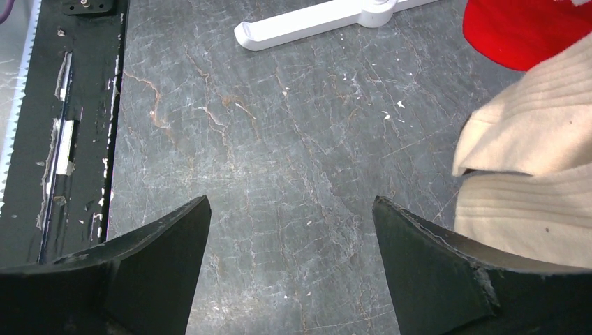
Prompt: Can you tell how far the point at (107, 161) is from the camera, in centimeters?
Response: approx. 35.6 centimeters

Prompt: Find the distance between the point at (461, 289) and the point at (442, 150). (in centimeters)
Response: approx. 31.6 centimeters

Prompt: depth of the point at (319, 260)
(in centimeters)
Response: approx. 31.9 centimeters

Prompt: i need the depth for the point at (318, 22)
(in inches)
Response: approx. 15.1 inches

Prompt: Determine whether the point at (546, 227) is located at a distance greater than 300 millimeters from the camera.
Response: no

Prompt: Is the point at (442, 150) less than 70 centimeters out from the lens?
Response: yes

